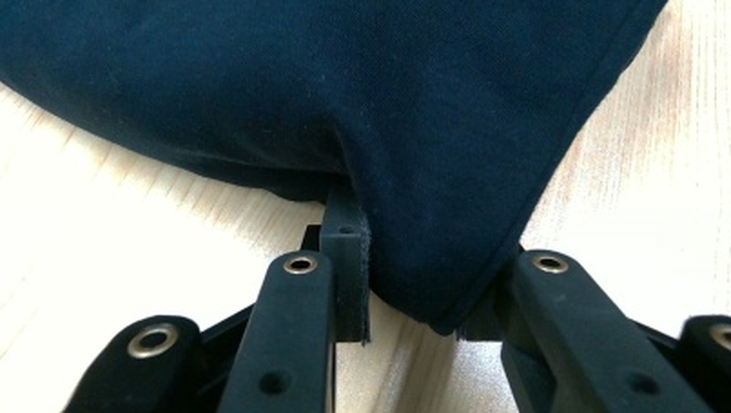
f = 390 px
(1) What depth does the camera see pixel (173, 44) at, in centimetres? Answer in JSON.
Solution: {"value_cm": 9.1}
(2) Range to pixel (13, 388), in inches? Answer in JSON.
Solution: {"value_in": 3.9}
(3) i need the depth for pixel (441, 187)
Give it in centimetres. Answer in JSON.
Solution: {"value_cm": 7.4}
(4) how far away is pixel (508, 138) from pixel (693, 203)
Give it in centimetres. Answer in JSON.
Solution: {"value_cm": 8.5}
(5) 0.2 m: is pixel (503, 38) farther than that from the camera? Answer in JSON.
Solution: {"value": false}
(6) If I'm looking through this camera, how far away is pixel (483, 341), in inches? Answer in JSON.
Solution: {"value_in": 3.7}
